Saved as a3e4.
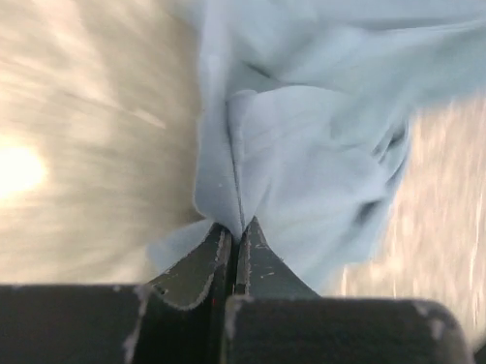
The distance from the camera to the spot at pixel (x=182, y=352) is 52 millimetres.
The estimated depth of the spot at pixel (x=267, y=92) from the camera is 325 millimetres.
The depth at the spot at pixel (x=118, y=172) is 308 millimetres.
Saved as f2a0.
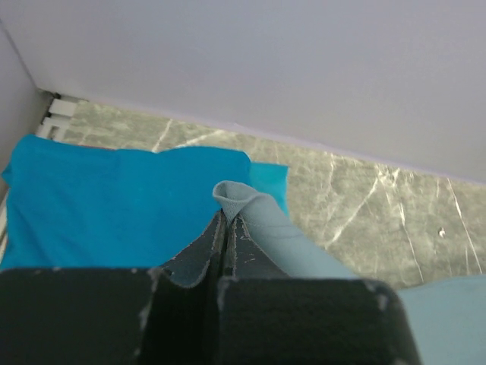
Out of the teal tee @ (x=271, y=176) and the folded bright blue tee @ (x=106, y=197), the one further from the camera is the teal tee.
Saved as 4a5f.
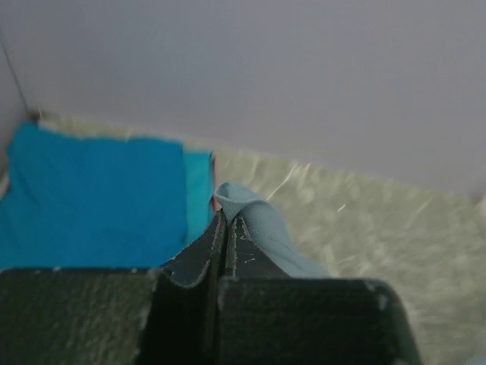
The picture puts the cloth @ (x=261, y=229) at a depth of 152 millimetres.
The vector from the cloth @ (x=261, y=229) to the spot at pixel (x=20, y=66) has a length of 485 millimetres.
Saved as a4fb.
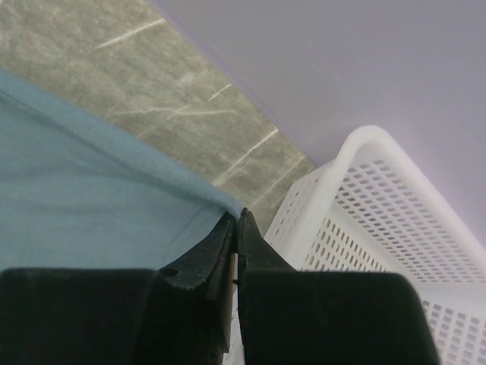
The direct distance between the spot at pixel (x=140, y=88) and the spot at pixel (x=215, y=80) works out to 72 millimetres.
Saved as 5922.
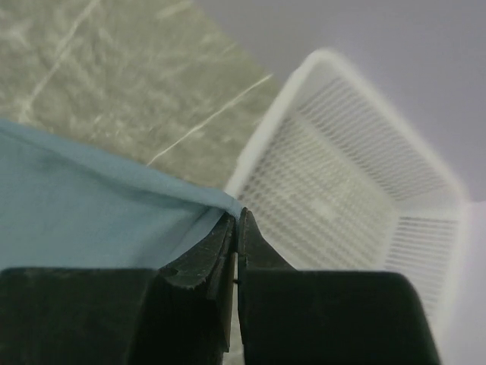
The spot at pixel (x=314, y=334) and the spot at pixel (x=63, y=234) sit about 307 millimetres from each other.
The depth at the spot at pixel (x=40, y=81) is 336 millimetres.
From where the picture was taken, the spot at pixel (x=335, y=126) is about 455 millimetres away.
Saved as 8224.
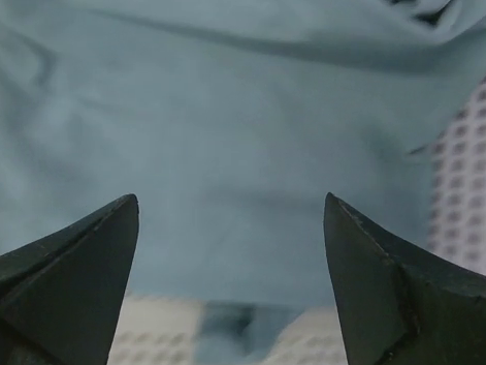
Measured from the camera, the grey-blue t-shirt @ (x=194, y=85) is 250 millimetres away.
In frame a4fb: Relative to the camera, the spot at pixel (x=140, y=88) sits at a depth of 250 millimetres.
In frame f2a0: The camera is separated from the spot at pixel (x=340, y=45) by 275 millimetres.
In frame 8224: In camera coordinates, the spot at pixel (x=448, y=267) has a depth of 84 millimetres.
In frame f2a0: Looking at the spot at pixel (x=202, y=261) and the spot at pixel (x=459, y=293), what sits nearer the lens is the spot at pixel (x=202, y=261).
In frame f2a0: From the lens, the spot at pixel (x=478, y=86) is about 299 millimetres away.
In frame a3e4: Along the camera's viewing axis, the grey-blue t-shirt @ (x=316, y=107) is 348 millimetres out.
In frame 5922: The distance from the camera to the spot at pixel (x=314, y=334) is 29 millimetres.
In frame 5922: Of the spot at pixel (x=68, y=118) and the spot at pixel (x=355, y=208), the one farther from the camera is the spot at pixel (x=355, y=208).
